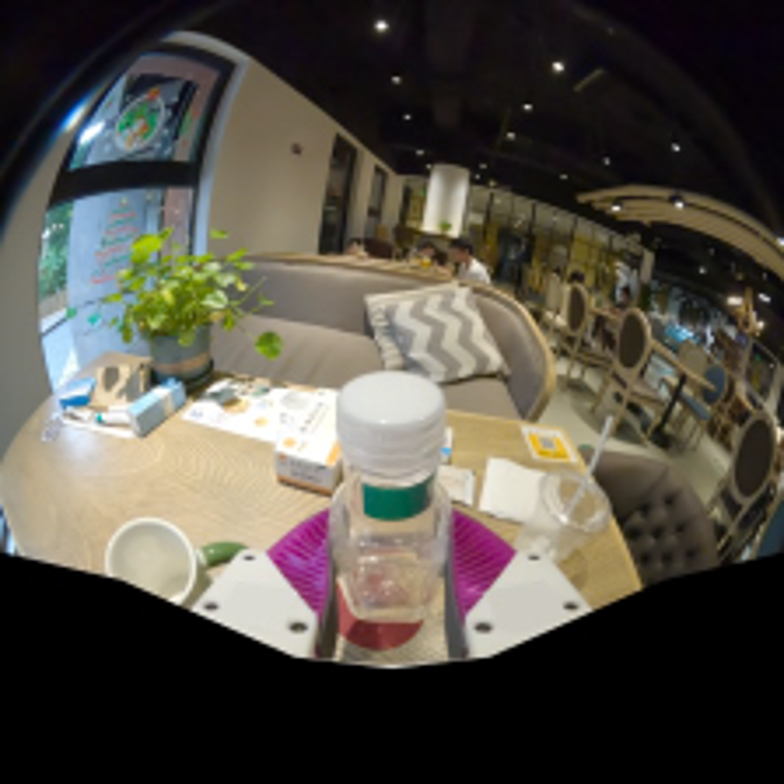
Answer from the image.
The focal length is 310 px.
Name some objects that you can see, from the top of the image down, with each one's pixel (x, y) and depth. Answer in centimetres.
- green potted plant: [166, 295], 35.9 cm
- gray sofa: [320, 309], 143.4 cm
- zigzag patterned pillow: [442, 337], 116.0 cm
- wooden chair: [572, 344], 274.9 cm
- wooden chair: [631, 355], 178.2 cm
- blue tissue pack: [159, 404], 38.4 cm
- yellow card: [547, 446], 51.5 cm
- white napkin: [509, 491], 40.2 cm
- clear plastic cup: [572, 509], 25.5 cm

